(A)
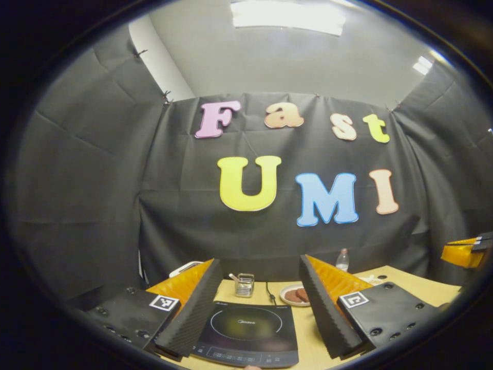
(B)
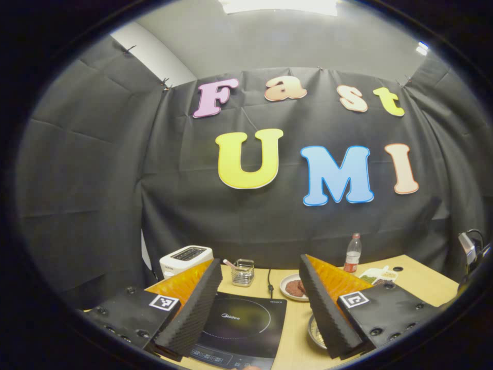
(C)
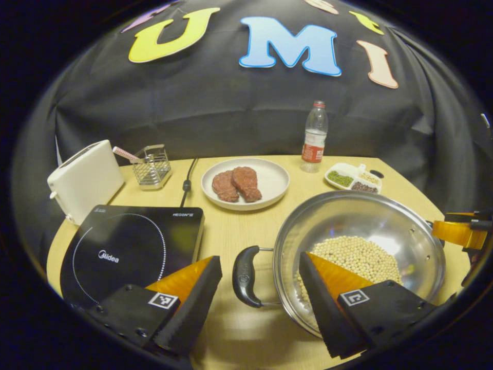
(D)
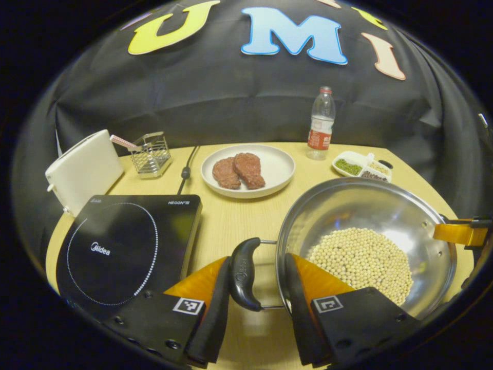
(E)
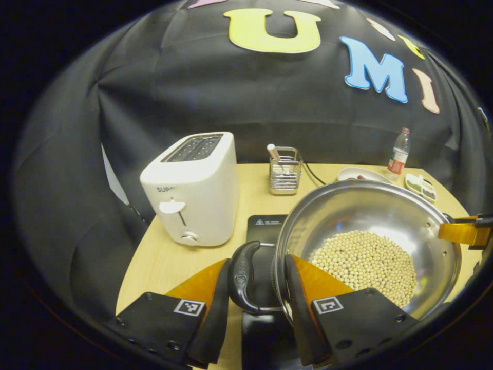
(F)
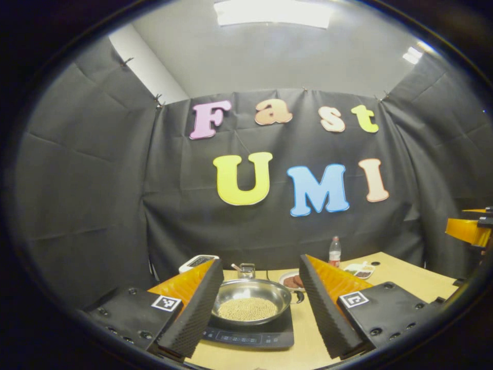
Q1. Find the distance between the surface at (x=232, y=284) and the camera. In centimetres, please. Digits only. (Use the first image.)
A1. 71.1

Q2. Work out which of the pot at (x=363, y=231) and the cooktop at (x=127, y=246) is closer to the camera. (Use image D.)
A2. cooktop

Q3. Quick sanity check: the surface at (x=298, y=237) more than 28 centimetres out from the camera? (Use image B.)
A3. Yes

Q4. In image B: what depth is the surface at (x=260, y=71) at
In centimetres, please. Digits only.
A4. 90.2

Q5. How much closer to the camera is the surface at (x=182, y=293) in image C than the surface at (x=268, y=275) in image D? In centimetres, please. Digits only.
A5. 11.1

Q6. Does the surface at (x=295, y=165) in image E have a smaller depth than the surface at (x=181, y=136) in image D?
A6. Yes

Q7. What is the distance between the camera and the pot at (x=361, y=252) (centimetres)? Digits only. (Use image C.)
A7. 19.6

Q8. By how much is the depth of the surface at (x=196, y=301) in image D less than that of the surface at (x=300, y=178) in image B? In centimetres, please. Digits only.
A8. 66.3

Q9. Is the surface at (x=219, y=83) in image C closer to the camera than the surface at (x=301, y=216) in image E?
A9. No

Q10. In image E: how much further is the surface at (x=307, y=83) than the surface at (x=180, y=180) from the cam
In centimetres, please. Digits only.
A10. 20.2

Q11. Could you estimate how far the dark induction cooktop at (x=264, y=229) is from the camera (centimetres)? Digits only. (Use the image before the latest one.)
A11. 26.2

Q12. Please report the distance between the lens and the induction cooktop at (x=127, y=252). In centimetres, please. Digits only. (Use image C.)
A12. 16.9

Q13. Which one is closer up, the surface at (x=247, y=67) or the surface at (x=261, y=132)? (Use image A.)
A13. surface at (x=261, y=132)

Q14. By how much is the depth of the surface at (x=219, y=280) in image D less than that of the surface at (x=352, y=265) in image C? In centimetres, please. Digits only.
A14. 7.8

